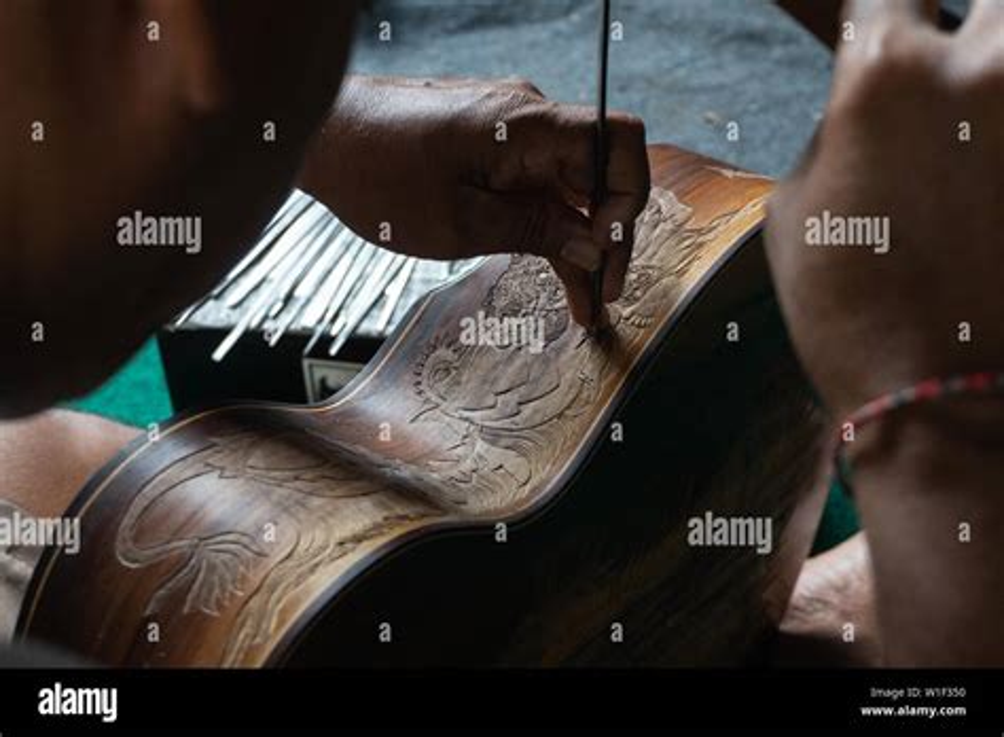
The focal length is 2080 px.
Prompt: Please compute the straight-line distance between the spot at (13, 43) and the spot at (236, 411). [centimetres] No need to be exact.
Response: Approximately 29 centimeters.

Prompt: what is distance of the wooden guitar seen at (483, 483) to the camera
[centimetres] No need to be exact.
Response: Approximately 105 centimeters.

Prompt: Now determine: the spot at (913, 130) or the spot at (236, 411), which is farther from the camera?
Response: The spot at (236, 411).

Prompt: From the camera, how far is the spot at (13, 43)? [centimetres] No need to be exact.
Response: Approximately 79 centimeters.

